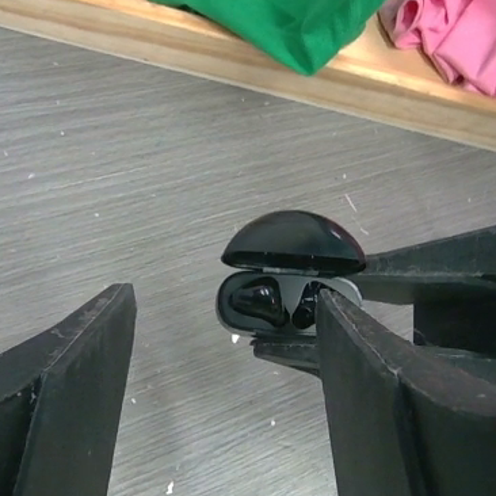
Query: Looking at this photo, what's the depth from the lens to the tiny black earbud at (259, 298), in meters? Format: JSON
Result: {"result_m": 0.17}
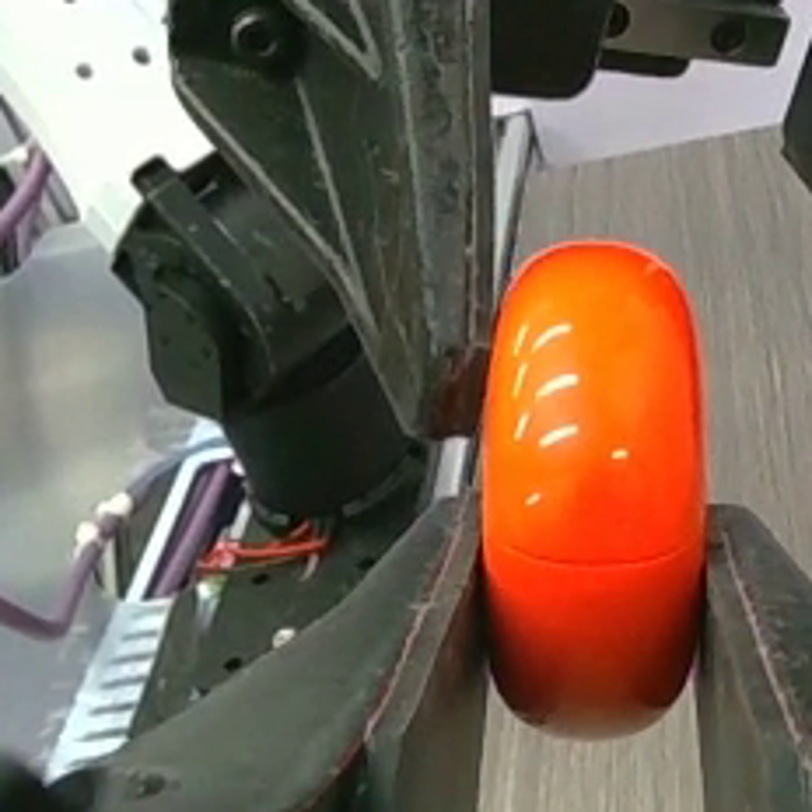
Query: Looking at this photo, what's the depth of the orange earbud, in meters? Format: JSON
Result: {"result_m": 0.12}
